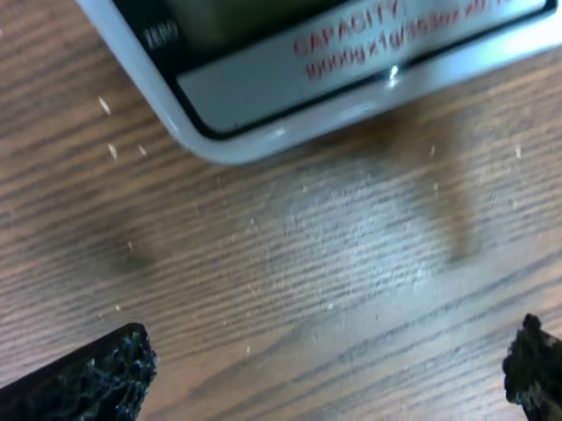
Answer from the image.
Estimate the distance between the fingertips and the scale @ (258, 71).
roughly 66 millimetres

